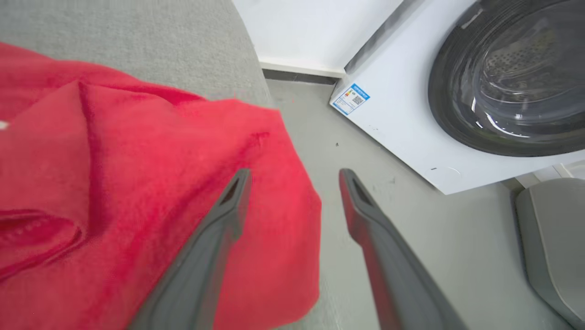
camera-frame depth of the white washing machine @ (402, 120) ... 768 millimetres
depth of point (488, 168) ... 786 millimetres
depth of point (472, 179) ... 852 millimetres
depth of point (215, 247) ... 69 millimetres
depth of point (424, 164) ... 884 millimetres
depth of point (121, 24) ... 158 millimetres
